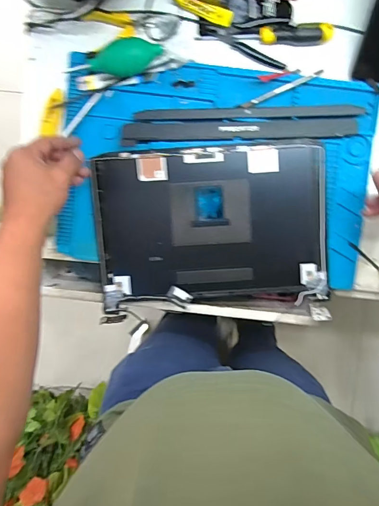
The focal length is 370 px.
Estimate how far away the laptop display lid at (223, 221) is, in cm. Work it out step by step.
Opposite edges: (95, 224), (325, 220)
Physical span parallel to the image plane ≈ 35.5 cm
Span in pixels = √((325 − 95)² + (224 − 220)²) = 230 px
Distance = focal length × physical span / span in pixels = 370 × 35.5 / 230 = 57.1 cm
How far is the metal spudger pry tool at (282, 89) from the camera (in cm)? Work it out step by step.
Opposite edges: (242, 107), (324, 71)
Physical span parallel to the image plane ≈ 13.3 cm
Span in pixels = √((324 − 242)² + (107 − 71)²) = 90 px
Distance = focal length × physical span / span in pixels = 370 × 13.3 / 90 = 54.7 cm
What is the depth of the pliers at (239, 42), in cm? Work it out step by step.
Opposite edges: (198, 26), (287, 66)
Physical span parallel to the image plane ≈ 14.6 cm
Span in pixels = √((287 − 198)² + (66 − 26)²) = 98 px
Distance = focal length × physical span / span in pixels = 370 × 14.6 / 98 = 55.1 cm
